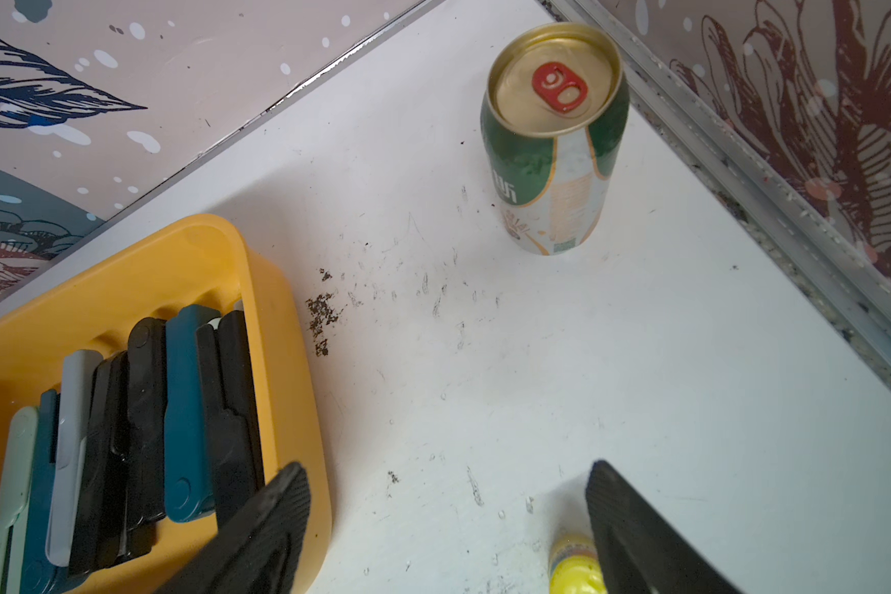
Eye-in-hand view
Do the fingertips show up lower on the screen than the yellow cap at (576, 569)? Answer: No.
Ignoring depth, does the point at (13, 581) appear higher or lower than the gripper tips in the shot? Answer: The point at (13, 581) is lower in the shot.
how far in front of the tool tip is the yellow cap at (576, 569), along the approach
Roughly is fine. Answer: About 3 cm, forward only.
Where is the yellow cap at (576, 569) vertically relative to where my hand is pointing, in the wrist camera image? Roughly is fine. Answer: 10 cm down in the tool frame.
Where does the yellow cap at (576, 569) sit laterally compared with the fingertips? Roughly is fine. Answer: For the yellow cap at (576, 569): 6 cm to the right.
